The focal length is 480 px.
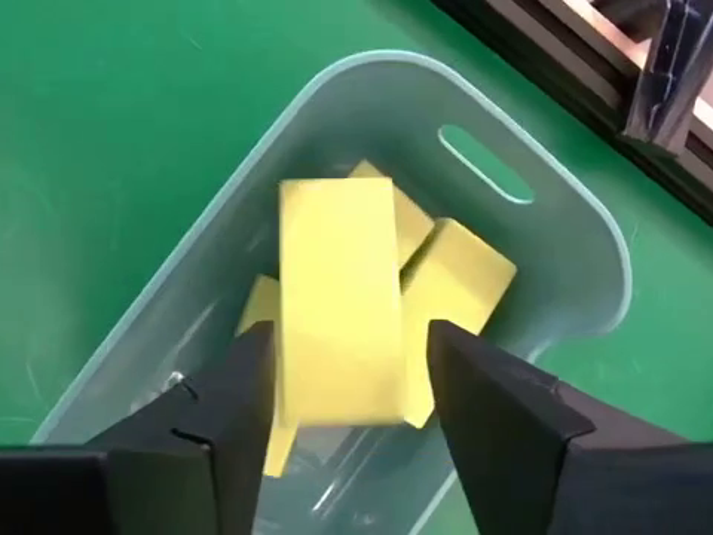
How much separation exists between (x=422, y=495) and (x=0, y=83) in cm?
19.4

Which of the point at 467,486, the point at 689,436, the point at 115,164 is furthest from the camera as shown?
the point at 689,436

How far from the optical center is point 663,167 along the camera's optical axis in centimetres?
19.9

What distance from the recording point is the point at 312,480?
6.71 inches

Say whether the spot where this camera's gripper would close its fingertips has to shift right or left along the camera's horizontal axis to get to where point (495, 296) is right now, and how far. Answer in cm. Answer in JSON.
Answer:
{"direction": "right", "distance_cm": 4.2}

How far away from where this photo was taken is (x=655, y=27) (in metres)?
0.198

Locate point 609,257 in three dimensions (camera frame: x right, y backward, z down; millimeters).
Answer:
(72, -144, -3)

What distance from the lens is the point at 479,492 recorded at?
8.7cm

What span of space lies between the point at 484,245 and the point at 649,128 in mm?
79

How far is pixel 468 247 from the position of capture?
15.4cm

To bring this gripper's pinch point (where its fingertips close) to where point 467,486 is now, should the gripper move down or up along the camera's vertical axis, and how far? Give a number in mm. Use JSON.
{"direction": "down", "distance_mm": 23}

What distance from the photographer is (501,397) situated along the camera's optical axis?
78 mm

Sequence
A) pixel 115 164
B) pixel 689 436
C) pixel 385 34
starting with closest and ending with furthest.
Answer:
pixel 115 164
pixel 385 34
pixel 689 436

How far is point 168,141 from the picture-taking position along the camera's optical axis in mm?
163

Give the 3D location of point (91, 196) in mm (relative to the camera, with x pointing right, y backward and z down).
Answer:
(-90, -157, -24)

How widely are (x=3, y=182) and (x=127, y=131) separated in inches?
1.71

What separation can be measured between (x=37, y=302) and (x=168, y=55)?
96 millimetres

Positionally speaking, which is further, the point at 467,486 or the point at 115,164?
the point at 115,164

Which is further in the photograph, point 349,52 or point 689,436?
point 689,436

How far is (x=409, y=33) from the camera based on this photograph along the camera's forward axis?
18.5 cm

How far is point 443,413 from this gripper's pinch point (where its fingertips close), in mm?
22

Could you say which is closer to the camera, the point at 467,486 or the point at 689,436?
the point at 467,486

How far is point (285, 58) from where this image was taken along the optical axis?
0.569 feet

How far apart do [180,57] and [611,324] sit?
16.4cm

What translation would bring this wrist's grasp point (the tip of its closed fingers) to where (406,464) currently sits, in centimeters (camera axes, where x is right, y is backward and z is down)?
(1.5, -5.7, 4.9)

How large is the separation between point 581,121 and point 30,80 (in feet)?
0.670

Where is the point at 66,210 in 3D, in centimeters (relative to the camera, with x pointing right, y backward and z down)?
(-9.8, -15.5, -1.9)
